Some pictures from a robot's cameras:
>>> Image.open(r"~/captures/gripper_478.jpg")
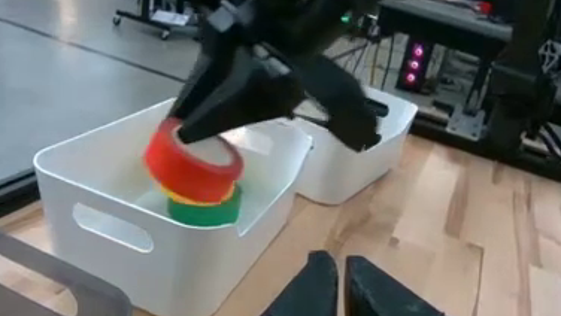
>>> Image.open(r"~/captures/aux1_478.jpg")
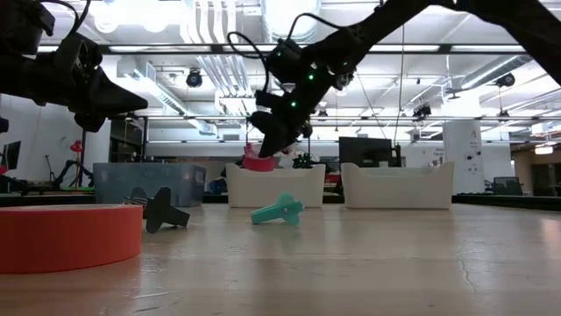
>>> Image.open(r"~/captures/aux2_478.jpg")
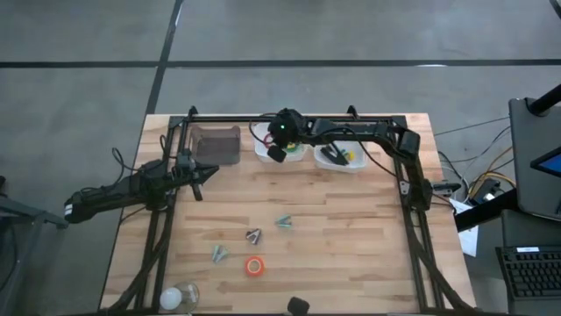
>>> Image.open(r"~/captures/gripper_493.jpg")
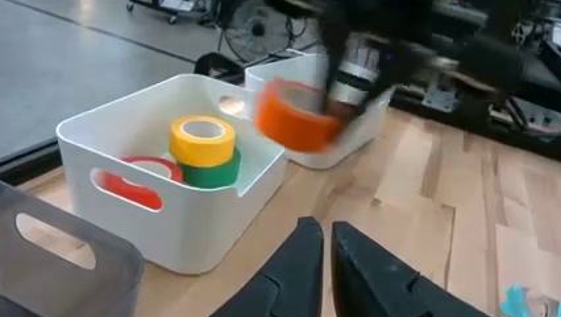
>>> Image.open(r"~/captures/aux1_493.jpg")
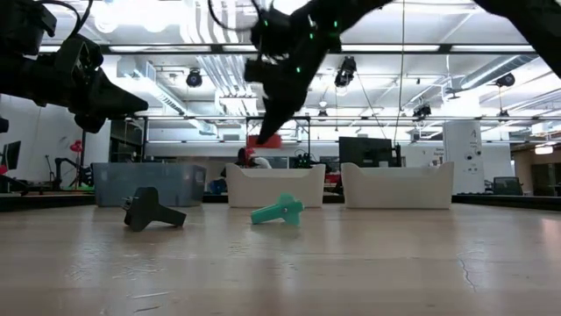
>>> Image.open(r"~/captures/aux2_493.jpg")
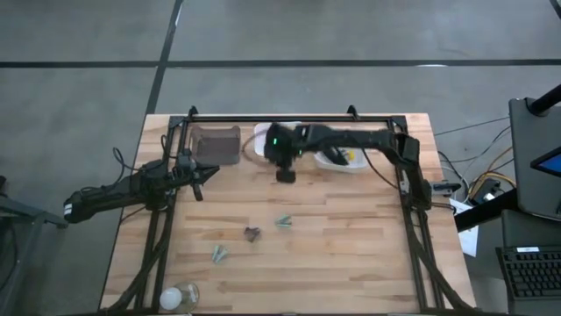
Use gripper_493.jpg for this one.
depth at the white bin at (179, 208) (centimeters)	28.6
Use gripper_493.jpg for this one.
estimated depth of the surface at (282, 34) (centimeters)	338.5
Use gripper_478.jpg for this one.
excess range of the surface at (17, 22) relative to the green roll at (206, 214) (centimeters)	278.6
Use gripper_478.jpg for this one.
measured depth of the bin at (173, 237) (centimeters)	28.2
